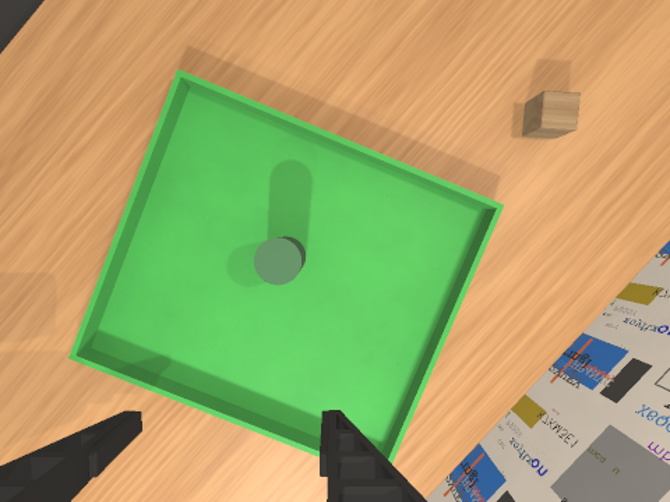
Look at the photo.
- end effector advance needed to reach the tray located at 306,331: 19.9 centimeters
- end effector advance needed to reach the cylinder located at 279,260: 14.4 centimeters
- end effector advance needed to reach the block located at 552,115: 17.3 centimeters
